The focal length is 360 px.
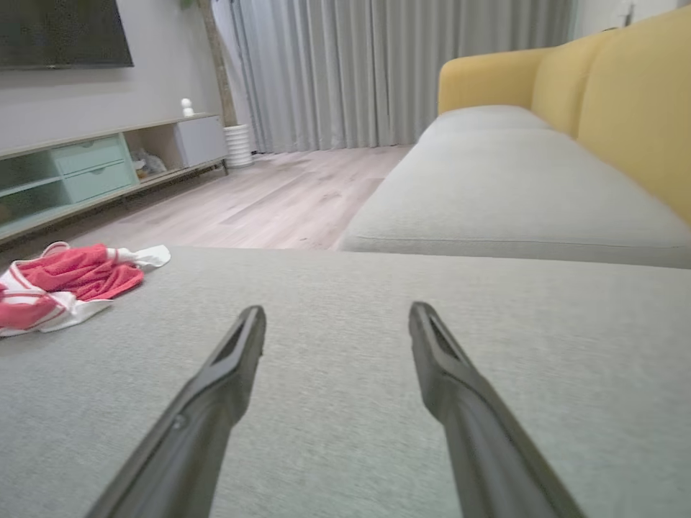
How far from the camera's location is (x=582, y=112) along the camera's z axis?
1.31m

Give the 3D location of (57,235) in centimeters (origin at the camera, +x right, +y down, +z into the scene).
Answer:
(-168.6, -14.1, 200.3)

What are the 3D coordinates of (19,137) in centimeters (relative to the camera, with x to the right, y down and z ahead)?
(-181.1, -67.9, 189.7)

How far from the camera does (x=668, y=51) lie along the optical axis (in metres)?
0.75

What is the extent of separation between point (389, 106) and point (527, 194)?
3227 millimetres

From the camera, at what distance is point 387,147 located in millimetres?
3642

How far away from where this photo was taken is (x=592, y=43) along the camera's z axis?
1368mm

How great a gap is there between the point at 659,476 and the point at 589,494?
3.8 cm

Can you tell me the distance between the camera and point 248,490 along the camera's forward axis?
177 mm

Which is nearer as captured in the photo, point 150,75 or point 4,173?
point 4,173

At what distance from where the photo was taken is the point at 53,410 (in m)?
0.24

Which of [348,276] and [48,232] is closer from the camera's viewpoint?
[348,276]

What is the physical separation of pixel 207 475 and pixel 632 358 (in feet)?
0.91

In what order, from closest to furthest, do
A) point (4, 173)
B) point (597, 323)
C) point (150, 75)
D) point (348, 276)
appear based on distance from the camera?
point (597, 323) < point (348, 276) < point (4, 173) < point (150, 75)

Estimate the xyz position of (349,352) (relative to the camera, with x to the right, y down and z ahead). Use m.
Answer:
(0.003, 0.070, 0.262)

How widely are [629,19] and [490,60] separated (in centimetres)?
83.4

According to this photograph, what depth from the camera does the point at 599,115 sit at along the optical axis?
1.12 metres

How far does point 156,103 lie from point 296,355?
3164 mm

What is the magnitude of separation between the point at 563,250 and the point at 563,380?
14.33 inches

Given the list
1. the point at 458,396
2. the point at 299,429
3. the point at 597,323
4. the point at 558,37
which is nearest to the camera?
the point at 458,396

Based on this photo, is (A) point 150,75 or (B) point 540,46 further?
(B) point 540,46

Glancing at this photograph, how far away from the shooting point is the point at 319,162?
3261mm

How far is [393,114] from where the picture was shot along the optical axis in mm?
3582
